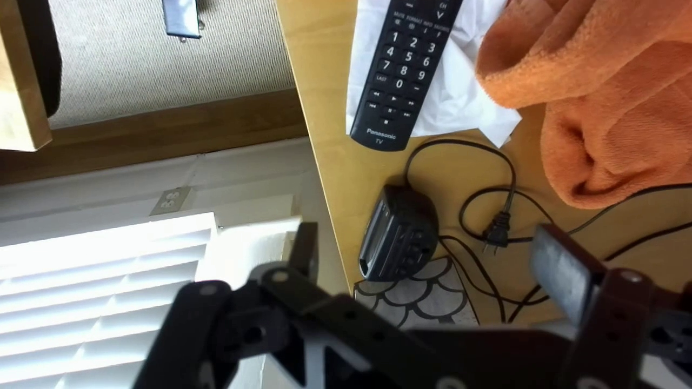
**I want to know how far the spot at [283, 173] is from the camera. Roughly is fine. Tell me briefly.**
103 centimetres, roughly.

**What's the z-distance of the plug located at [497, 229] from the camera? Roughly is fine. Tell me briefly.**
It's about 40 centimetres away.

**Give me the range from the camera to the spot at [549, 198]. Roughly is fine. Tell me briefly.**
About 40 centimetres.

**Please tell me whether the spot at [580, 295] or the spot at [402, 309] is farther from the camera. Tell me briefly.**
The spot at [402, 309], it's more distant.

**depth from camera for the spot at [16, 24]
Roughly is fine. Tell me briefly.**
Looks like 34 centimetres.

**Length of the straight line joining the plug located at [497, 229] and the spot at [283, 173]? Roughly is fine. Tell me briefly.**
Roughly 71 centimetres.

